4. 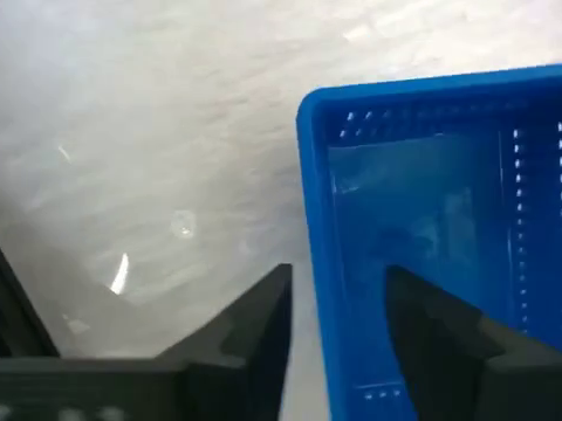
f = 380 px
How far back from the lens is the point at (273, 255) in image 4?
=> 196 millimeters
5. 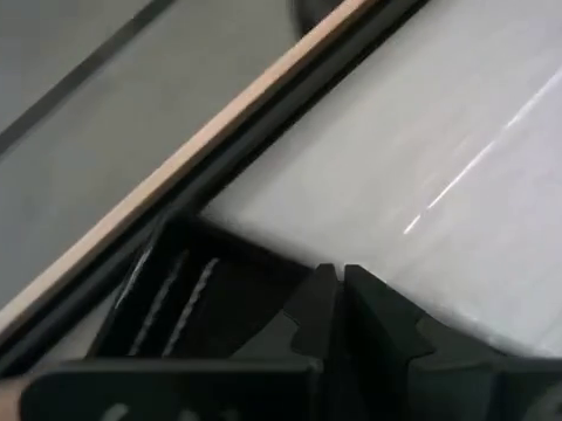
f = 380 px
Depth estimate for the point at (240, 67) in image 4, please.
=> 187 millimeters
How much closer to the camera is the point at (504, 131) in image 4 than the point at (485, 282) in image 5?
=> 42 millimeters
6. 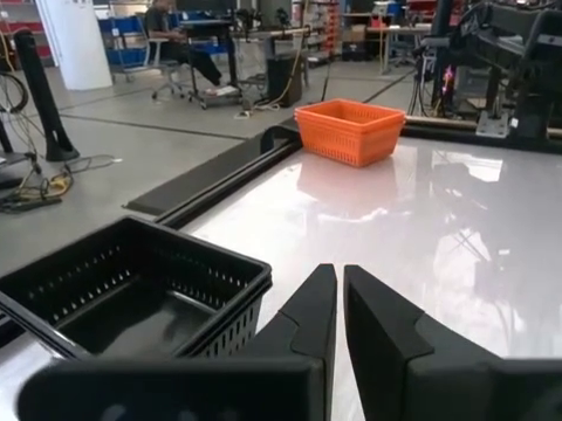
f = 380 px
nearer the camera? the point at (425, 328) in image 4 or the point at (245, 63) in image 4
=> the point at (425, 328) in image 4
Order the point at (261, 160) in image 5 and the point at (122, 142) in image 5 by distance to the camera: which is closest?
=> the point at (261, 160) in image 5
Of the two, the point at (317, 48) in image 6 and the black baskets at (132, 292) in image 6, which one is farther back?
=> the point at (317, 48) in image 6
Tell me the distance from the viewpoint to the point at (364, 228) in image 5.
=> 220 millimeters
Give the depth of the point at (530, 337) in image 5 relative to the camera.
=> 182 millimeters
